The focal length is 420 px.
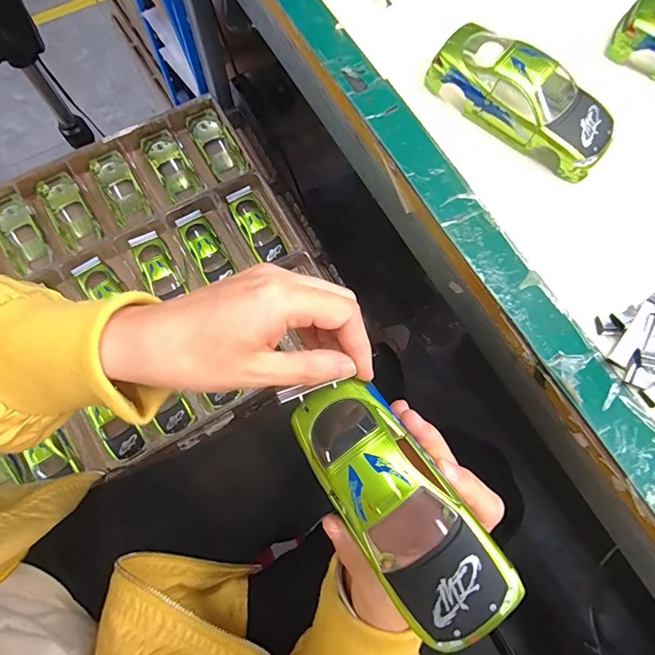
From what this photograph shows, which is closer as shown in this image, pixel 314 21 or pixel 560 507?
pixel 314 21

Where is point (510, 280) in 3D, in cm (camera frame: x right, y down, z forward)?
(11.3, -2.9, 25.8)

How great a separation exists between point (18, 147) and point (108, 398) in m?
1.498

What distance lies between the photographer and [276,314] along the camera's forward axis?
0.185m

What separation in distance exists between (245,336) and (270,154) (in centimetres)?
72.6

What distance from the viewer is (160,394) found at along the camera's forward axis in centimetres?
23.0

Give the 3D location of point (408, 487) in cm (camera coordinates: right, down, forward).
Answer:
(3.6, 7.1, 18.6)

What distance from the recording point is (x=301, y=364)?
20.2 cm

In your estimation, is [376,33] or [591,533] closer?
[376,33]

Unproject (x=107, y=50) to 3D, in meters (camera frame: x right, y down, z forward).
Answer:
(-0.703, -0.885, 1.342)

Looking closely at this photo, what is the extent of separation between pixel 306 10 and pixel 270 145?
0.511m

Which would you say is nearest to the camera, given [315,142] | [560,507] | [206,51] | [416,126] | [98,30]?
[416,126]

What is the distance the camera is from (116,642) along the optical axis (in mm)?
261

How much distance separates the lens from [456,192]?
0.276 metres

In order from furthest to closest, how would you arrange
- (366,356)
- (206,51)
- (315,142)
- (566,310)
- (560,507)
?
1. (560,507)
2. (315,142)
3. (206,51)
4. (566,310)
5. (366,356)

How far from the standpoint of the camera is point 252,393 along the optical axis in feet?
1.938

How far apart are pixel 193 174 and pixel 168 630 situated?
23.68 inches

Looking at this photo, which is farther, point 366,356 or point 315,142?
point 315,142

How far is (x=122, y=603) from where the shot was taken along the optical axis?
0.906 ft

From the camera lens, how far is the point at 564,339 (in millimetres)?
248

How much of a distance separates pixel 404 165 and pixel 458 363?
84.4 centimetres

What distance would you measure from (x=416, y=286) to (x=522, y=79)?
782 mm

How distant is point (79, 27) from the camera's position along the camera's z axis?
1379 millimetres
